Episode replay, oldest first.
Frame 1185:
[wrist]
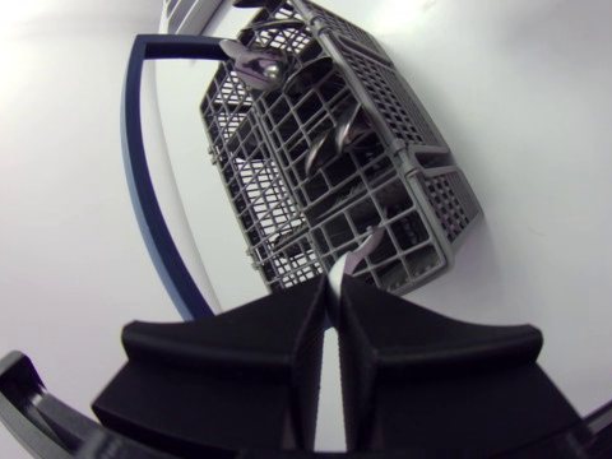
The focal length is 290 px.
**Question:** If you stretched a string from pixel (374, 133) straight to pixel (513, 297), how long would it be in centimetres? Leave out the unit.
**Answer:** 19.4

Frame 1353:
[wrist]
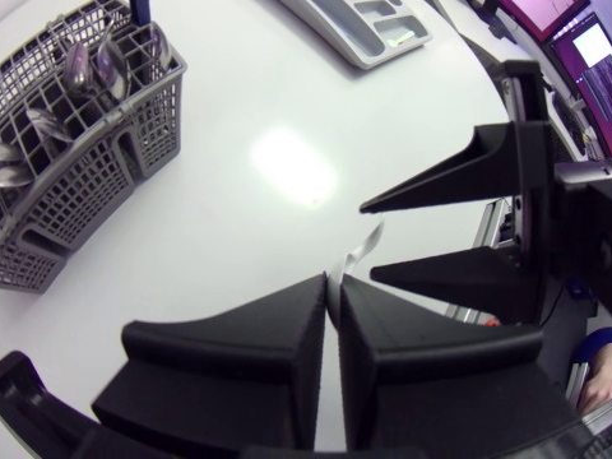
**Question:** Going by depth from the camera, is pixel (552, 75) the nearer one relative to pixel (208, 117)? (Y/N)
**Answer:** N.

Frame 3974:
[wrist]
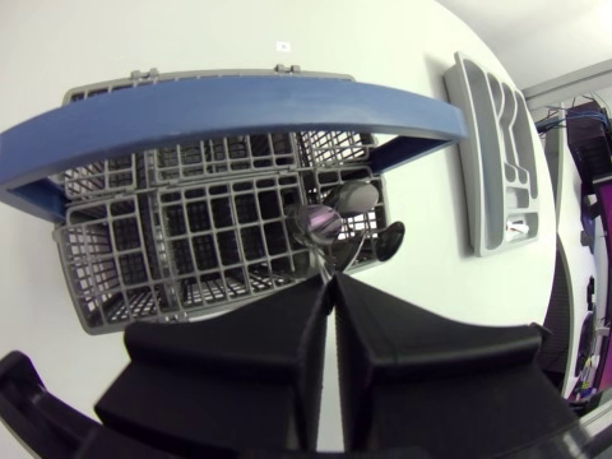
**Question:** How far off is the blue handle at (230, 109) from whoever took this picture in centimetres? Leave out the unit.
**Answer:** 6.7

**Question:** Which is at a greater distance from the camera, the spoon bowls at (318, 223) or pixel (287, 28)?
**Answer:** pixel (287, 28)

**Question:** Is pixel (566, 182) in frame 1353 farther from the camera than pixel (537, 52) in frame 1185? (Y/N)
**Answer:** N.

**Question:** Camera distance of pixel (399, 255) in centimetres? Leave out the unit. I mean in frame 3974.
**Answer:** 36.3

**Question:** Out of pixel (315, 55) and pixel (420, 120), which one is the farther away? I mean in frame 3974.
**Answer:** pixel (315, 55)

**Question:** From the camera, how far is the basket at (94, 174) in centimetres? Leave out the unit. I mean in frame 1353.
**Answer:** 16.5

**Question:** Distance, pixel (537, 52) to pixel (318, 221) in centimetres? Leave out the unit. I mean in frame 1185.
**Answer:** 21.9

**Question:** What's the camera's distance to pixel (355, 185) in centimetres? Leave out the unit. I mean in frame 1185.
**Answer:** 15.7

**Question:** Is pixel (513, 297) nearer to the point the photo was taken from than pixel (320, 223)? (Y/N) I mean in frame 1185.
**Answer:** N.

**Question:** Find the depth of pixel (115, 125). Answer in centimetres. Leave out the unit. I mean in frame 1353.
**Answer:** 14.6

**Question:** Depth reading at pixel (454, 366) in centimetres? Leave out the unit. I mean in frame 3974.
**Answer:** 3.7

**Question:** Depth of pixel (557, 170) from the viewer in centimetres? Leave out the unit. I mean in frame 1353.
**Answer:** 9.9

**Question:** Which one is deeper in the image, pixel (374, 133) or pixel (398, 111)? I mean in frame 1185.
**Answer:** pixel (398, 111)

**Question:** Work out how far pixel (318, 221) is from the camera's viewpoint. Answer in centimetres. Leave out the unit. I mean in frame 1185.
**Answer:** 17.5

